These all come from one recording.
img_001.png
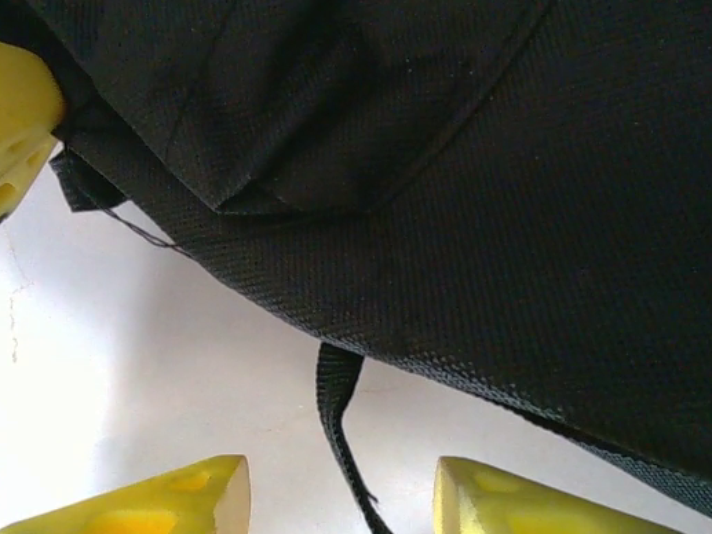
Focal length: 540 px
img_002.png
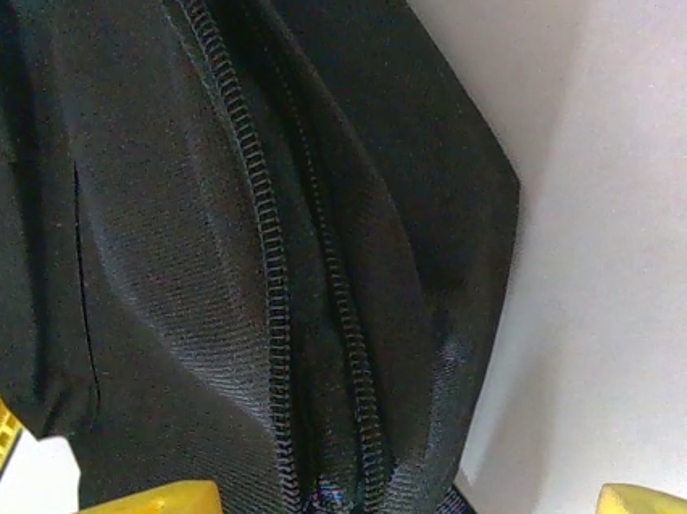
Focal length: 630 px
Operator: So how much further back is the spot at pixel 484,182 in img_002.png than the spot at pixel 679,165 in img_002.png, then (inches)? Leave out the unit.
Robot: 1.1
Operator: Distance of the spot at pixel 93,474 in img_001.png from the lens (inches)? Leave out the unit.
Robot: 12.2
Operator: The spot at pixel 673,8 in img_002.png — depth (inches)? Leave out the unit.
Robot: 5.3
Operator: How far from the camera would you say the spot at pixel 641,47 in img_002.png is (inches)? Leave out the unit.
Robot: 5.5
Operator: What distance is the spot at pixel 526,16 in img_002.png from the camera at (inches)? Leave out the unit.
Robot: 6.3
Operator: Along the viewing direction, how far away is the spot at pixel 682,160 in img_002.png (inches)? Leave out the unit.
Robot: 5.4
